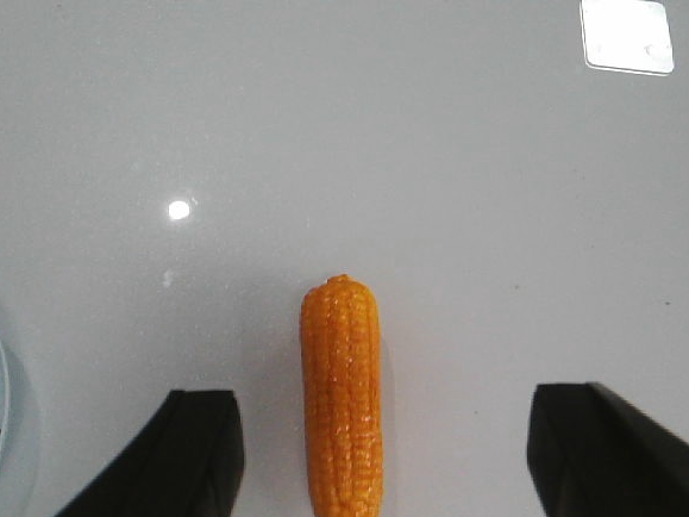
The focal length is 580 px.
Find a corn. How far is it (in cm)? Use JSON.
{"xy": [340, 315], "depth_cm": 30.4}
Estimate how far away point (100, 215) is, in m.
0.360
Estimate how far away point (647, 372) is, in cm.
35.7
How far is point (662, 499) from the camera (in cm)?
8.1
